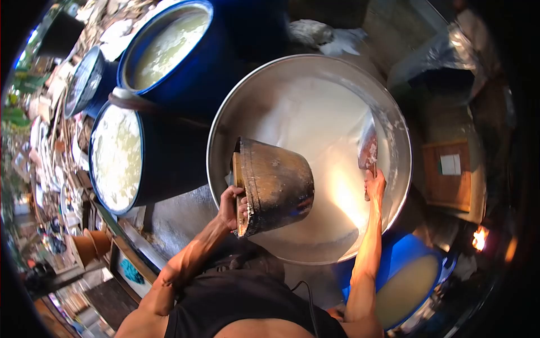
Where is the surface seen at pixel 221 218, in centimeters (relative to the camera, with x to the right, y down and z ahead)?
(-10.0, 13.2, 44.1)

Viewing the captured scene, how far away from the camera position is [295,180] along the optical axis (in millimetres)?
441

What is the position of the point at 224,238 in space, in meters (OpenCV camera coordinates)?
(-0.095, 0.194, 0.441)

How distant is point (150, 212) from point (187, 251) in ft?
4.970

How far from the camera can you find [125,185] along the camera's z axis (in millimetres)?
564

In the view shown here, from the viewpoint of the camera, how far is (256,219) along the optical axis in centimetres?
37.6

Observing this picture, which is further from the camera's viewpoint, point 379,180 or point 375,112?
point 375,112

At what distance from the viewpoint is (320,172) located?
718mm

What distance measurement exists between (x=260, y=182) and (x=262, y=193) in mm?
29

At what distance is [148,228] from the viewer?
59.94 inches

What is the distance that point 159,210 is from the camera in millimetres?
1519

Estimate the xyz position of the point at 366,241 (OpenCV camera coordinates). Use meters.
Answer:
(0.330, 0.224, 0.420)

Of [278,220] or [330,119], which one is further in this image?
[330,119]

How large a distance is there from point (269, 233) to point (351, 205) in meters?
0.395

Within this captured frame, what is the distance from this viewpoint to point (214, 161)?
0.630 m

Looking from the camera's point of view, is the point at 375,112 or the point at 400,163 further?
the point at 375,112

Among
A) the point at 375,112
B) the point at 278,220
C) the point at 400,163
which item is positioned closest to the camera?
the point at 278,220

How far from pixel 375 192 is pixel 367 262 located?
0.793 feet

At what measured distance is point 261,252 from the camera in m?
0.488

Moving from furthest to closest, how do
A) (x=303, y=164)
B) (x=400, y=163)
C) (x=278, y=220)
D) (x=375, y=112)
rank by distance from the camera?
(x=375, y=112) → (x=400, y=163) → (x=303, y=164) → (x=278, y=220)

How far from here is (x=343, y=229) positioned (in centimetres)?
69.5

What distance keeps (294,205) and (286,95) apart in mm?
500

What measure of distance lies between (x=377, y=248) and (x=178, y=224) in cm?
163.2
